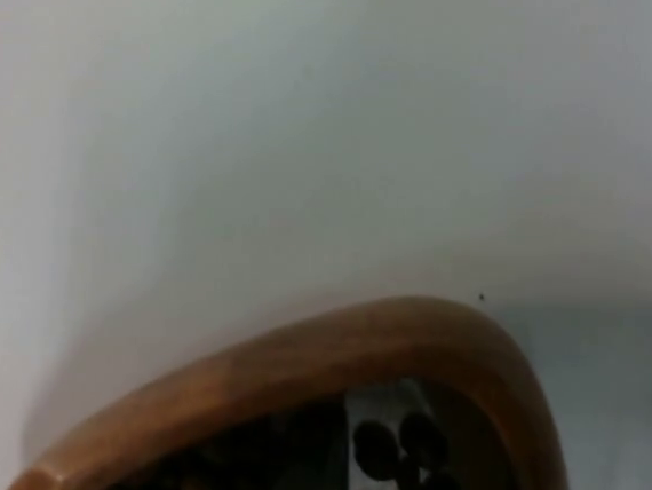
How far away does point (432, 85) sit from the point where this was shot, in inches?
4.9
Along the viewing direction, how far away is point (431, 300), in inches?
4.6
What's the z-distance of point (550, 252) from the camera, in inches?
5.1
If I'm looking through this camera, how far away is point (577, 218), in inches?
5.1
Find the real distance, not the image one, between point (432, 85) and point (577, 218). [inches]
1.4
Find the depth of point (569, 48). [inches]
4.9
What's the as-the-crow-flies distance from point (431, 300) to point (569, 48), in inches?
2.0
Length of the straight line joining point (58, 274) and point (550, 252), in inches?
3.6
